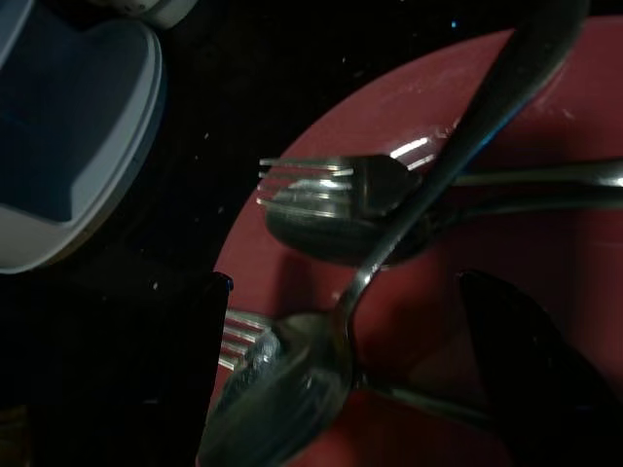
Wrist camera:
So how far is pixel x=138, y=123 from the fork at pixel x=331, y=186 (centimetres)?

19.3 cm

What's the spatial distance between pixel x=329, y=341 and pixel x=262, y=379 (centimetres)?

2.3 cm

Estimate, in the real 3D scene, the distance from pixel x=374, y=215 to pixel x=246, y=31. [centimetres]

20.1 cm

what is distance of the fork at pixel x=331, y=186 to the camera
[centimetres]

13.9 cm

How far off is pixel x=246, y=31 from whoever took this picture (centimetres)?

26.5 cm

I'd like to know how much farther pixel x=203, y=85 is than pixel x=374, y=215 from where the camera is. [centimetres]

14.5 cm

